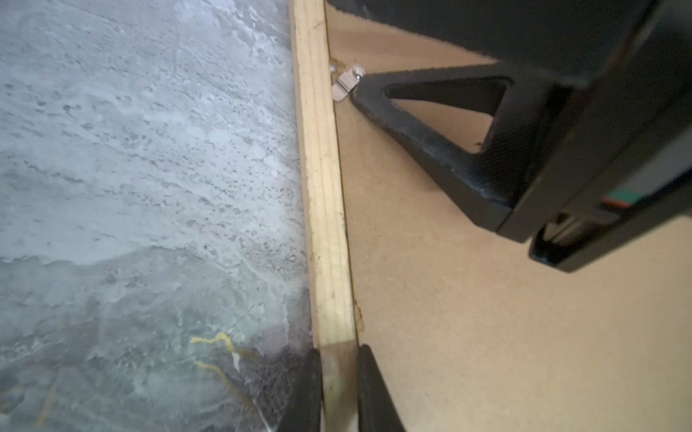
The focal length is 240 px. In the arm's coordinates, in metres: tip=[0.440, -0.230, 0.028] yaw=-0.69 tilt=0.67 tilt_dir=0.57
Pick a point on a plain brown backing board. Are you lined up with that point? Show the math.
Plain brown backing board: at (508, 344)
Going straight down, the gripper lands at: (336, 363)
Error right in the picture ≈ 0.085 m
Error up in the picture ≈ 0.000 m
Picture right, in the arm's axes = (cos(yaw), sin(yaw)) = (cos(-0.69), sin(-0.69)) = (0.771, -0.637)
Picture up, in the arm's axes = (-sin(yaw), cos(yaw)) = (0.637, 0.771)
Move = error right × picture right + error up × picture up = 0.085 × (0.771, -0.637) + 0.000 × (0.637, 0.771) = (0.066, -0.054) m
Goal = tip + move = (0.440, -0.230) + (0.066, -0.054) = (0.506, -0.284) m
Length of the move = √(0.066² + (-0.054)²) = 0.085 m
Lined up (within 0.02 m)? 0.085 ≥ 0.02, so no
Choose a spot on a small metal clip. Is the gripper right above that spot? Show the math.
Small metal clip: at (347, 81)
Going straight down, the gripper lands at: (336, 363)
Error right in the picture ≈ 0.005 m
Error up in the picture ≈ 0.115 m
Picture right, in the arm's axes = (cos(yaw), sin(yaw)) = (cos(-0.69), sin(-0.69)) = (0.771, -0.637)
Picture up, in the arm's axes = (-sin(yaw), cos(yaw)) = (0.637, 0.771)
Move = error right × picture right + error up × picture up = 0.005 × (0.771, -0.637) + 0.115 × (0.637, 0.771) = (0.077, 0.085) m
Goal = tip + move = (0.440, -0.230) + (0.077, 0.085) = (0.517, -0.145) m
Length of the move = √(0.077² + 0.085²) = 0.115 m
Lined up (within 0.02 m)? 0.115 ≥ 0.02, so no
